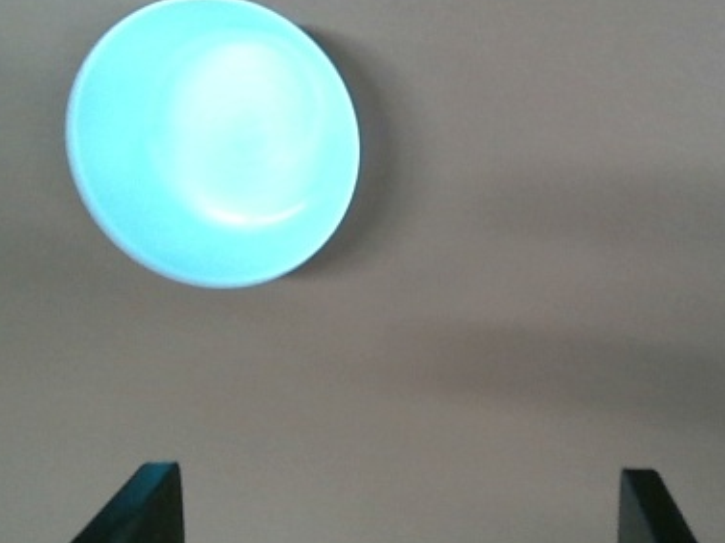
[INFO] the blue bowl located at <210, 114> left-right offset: Left by 0.100 m.
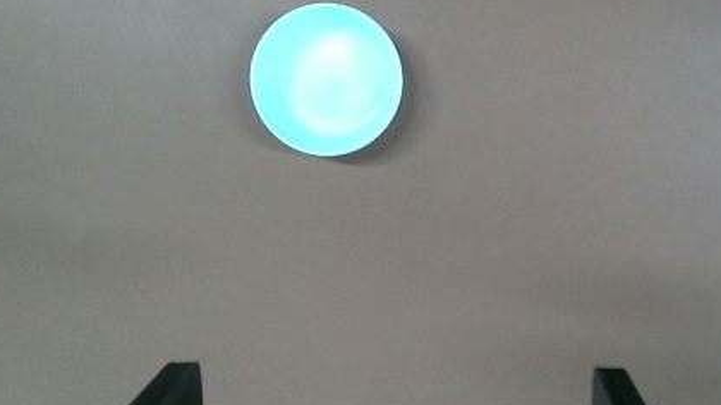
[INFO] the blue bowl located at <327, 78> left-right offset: Left by 0.087 m.
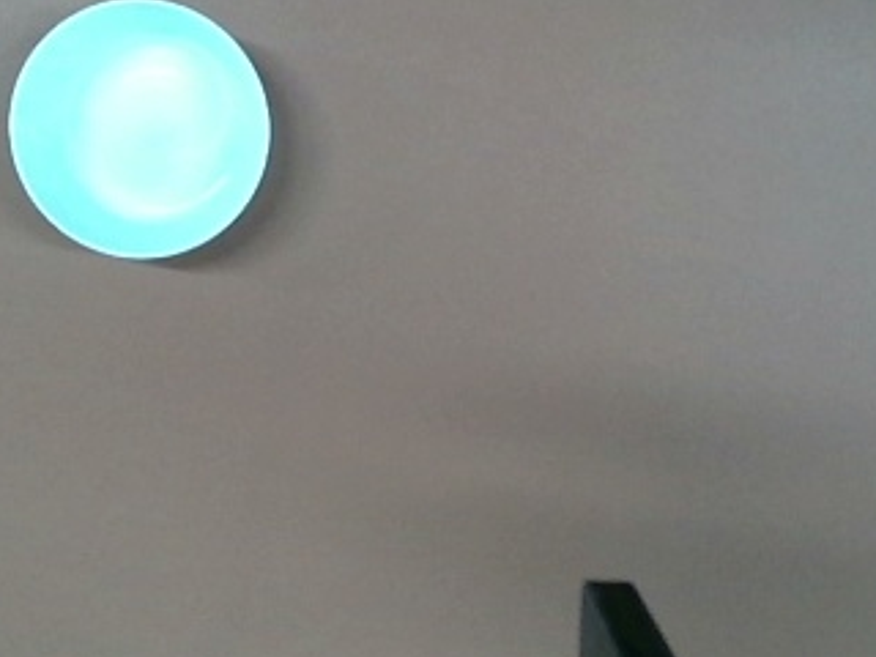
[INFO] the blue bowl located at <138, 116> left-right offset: Left by 0.090 m.
